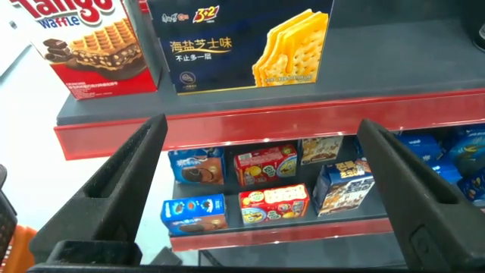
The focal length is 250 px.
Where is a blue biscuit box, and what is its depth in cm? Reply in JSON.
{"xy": [192, 214], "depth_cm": 49.3}
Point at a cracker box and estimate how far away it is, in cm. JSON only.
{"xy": [278, 203], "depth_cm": 52.4}
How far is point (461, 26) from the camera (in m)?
0.340
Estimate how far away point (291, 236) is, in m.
0.578
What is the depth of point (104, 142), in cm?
26.4
